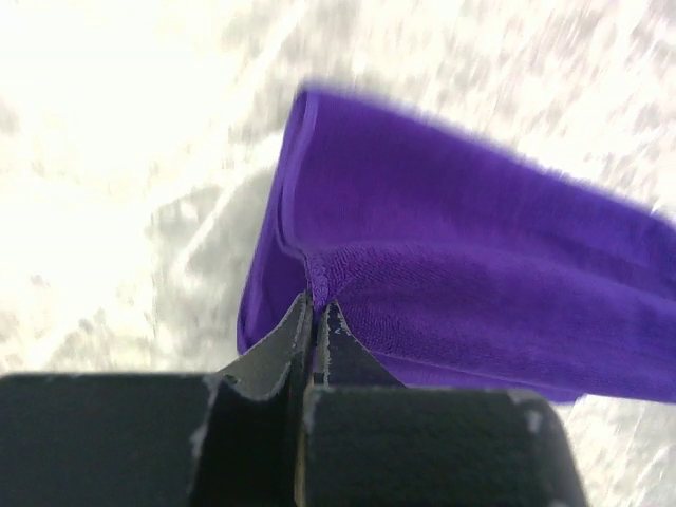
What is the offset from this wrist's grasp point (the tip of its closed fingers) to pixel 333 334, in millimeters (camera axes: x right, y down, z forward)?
(5, 2, -44)

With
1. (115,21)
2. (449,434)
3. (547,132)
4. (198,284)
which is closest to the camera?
(449,434)

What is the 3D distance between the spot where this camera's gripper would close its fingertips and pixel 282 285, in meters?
0.052

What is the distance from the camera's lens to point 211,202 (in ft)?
0.719

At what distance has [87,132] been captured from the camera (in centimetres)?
19.4

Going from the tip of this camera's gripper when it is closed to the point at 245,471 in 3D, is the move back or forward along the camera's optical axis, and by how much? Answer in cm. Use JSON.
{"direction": "back", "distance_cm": 10.0}

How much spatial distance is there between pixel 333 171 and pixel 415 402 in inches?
7.25

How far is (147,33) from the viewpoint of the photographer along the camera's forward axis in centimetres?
19.3

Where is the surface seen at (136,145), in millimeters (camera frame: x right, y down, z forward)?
(-98, -55, 202)

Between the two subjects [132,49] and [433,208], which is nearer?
[132,49]

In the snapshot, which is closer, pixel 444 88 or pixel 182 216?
pixel 182 216

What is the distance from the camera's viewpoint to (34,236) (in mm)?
197

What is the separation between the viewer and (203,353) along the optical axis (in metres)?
0.236

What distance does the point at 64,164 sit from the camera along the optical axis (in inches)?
7.64

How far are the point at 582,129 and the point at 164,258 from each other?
0.286m

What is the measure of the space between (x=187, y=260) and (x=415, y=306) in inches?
4.88

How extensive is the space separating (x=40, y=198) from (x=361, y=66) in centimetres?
17.6

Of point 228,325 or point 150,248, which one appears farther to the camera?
point 228,325

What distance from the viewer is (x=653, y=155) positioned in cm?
31.2

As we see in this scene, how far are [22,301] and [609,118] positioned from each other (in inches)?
14.97

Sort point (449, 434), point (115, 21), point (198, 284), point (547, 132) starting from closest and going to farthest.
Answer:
point (449, 434) < point (115, 21) < point (198, 284) < point (547, 132)

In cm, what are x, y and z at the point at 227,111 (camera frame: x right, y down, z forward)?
(-5.6, -7.4, 21.1)

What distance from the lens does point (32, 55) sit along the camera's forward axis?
7.13 inches

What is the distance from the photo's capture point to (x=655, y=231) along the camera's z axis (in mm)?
306

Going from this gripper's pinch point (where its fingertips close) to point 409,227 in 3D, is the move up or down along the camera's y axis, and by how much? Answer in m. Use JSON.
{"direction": "up", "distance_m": 0.033}

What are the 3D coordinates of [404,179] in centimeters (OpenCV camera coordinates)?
(3.6, -4.2, 22.3)

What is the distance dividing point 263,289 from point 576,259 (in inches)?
8.28
